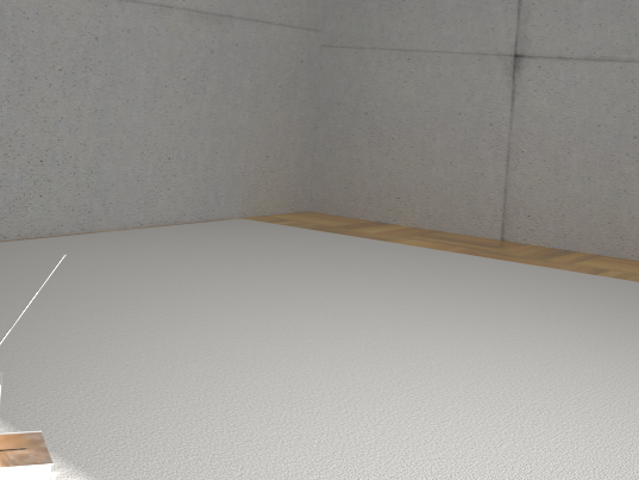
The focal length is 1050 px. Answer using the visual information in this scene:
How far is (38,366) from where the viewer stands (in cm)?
300

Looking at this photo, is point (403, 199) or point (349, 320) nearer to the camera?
point (349, 320)

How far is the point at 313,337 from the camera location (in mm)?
3513

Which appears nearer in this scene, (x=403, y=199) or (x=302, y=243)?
(x=302, y=243)

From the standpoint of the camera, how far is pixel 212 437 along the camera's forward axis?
2.51 metres

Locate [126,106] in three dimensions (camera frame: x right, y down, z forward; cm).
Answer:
(-100, -69, 550)

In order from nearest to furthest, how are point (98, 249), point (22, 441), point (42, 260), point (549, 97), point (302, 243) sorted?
point (22, 441)
point (42, 260)
point (98, 249)
point (302, 243)
point (549, 97)

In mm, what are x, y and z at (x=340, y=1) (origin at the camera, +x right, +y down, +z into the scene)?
(132, -1537, 6716)

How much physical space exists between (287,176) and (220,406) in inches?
161

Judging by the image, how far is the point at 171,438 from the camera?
2482mm

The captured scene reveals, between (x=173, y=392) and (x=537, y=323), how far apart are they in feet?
5.35

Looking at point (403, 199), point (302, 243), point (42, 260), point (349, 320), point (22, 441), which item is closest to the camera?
point (22, 441)

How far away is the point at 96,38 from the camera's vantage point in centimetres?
525

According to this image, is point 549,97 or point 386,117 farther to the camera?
point 386,117

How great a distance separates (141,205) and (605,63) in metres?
2.66

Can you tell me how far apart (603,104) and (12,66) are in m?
3.13

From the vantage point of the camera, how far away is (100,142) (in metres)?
5.39

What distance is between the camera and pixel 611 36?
18.7 ft

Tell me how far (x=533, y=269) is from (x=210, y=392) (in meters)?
2.71

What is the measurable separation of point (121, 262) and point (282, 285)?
0.75 m

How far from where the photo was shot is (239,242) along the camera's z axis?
17.9 feet

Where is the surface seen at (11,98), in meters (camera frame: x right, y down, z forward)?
(-1.41, -0.65, 4.90)

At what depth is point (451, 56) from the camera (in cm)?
629
